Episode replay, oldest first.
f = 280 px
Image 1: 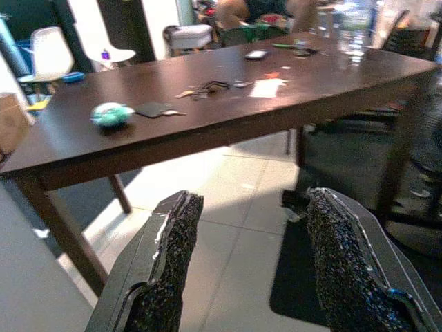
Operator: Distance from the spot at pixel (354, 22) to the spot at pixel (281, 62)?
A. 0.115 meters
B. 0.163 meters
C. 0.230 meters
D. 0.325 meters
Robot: C
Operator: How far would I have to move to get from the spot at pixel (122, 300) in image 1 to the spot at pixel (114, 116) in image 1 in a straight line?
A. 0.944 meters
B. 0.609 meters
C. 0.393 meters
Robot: B
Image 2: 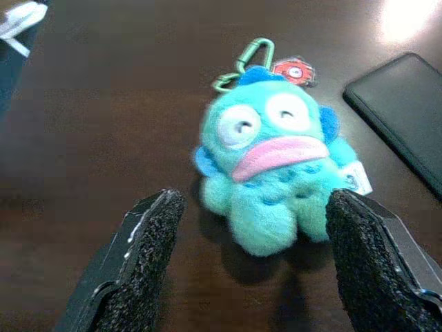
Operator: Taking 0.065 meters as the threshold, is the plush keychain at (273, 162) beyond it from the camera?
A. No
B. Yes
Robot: B
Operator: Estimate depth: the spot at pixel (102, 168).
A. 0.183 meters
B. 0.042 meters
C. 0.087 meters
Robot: A
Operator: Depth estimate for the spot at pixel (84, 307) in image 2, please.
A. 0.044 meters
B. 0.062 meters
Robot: B
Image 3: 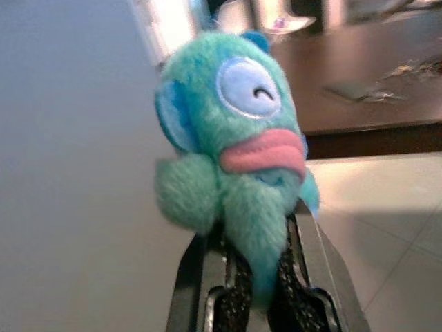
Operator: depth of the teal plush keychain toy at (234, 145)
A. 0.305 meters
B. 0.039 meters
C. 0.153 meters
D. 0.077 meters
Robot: D
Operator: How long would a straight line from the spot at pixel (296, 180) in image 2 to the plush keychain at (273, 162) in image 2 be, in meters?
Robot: 0.013 meters
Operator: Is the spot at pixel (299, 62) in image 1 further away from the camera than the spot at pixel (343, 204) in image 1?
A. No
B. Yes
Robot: B
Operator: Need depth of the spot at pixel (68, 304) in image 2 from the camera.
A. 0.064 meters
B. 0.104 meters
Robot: A
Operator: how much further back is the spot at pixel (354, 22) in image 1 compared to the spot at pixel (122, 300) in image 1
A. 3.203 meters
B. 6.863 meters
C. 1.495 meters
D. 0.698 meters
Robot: D
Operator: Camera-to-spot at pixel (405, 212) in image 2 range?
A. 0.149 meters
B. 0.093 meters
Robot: A
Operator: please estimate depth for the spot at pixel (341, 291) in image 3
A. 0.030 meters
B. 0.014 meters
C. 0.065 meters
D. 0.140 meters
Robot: C
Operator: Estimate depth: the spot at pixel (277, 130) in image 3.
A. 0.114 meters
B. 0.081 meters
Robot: B
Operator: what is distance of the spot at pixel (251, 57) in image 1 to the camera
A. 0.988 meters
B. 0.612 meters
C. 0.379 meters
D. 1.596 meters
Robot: A
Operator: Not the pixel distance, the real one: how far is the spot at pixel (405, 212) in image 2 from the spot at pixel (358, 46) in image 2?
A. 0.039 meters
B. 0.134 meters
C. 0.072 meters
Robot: B
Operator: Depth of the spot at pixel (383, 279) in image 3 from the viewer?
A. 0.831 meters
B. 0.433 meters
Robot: A
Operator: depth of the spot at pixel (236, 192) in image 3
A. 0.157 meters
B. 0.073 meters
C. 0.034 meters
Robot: B
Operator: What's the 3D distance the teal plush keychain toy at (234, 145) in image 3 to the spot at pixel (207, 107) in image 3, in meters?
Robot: 0.013 meters
